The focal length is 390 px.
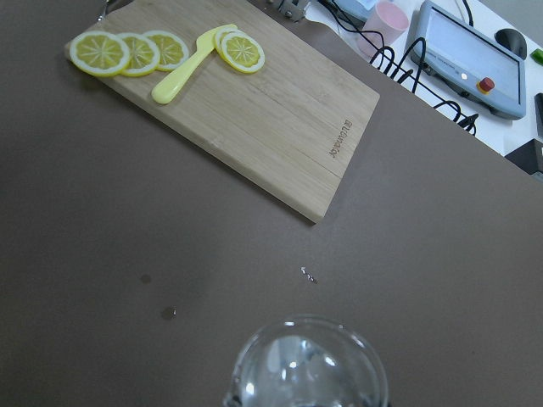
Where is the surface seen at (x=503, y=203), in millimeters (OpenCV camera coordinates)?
(375, 3, 636)

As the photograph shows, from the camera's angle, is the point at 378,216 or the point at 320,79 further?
the point at 320,79

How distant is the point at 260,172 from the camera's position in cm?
43.3

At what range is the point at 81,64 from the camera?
392mm

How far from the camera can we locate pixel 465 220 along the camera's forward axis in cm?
57.6

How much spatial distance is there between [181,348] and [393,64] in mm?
713

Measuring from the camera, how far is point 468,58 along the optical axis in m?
0.945

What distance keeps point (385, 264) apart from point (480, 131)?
0.556 meters

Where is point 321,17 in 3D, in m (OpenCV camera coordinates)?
(0.099, -0.378, 0.802)

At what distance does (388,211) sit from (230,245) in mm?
228

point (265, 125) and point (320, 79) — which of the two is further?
point (320, 79)

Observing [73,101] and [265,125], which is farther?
[265,125]

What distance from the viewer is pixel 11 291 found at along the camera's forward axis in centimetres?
30.4

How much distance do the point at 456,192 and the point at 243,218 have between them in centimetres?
35.6

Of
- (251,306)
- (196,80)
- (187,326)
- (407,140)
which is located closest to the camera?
(187,326)

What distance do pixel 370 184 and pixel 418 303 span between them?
16.1 cm

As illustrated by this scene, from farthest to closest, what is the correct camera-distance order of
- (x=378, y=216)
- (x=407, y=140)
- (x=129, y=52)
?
(x=407, y=140), (x=378, y=216), (x=129, y=52)

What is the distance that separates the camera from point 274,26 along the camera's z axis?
53.9 cm

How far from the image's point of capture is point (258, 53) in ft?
1.609

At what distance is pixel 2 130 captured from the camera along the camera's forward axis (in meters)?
0.349

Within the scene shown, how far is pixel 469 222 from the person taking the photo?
0.579m

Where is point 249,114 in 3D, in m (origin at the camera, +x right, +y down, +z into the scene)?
(-0.027, -0.102, 0.457)

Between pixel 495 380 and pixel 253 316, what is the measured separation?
0.325 m
